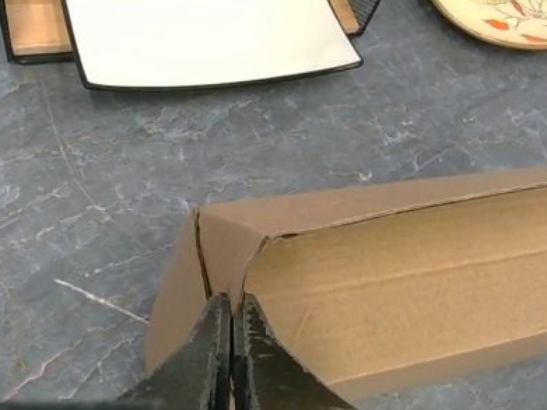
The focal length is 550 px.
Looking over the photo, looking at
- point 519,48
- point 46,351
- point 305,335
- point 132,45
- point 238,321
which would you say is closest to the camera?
point 238,321

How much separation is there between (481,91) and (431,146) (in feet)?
0.301

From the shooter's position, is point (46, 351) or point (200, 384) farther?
point (46, 351)

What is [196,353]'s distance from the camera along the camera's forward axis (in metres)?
0.099

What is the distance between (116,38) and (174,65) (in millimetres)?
45

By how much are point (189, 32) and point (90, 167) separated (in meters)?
0.129

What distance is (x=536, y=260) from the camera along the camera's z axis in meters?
0.208

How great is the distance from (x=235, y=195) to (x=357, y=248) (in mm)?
219

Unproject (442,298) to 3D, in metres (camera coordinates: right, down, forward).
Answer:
(0.057, 0.032, 0.188)

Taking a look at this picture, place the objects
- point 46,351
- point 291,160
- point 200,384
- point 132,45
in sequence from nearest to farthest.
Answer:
point 200,384 → point 46,351 → point 132,45 → point 291,160

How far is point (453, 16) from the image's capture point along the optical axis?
51.8cm

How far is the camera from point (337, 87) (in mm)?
472

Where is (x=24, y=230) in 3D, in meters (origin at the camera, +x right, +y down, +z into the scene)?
(-0.161, 0.016, 0.344)

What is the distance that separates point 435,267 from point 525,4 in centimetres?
48.8

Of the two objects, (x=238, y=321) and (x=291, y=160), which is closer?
(x=238, y=321)

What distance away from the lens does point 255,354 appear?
0.098 meters

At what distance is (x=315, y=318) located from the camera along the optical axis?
17.1 centimetres

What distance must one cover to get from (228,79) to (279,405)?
1.150 ft

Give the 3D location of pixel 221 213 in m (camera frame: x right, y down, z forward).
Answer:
(-0.015, 0.003, 0.159)

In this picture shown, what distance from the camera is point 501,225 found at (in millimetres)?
210

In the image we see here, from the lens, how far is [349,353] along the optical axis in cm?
16.9

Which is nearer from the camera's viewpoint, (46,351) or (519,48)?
(46,351)

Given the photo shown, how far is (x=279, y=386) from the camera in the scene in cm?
8.4
